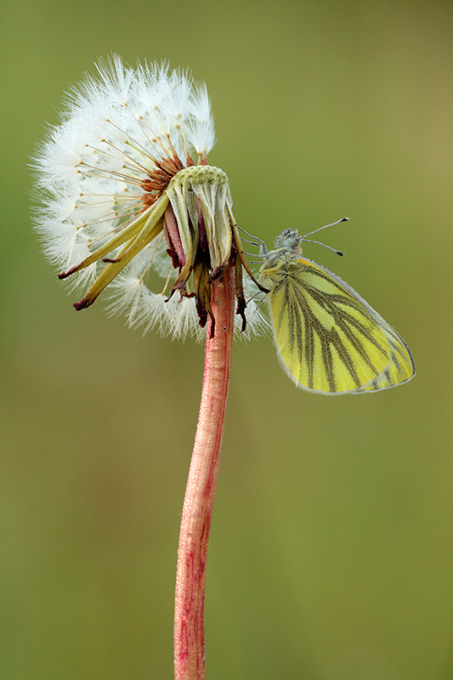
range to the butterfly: 117 mm
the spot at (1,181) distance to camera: 155 mm
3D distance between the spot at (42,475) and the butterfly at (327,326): 70 mm
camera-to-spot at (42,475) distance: 156 mm
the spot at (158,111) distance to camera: 101 mm
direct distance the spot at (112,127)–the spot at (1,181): 64 mm
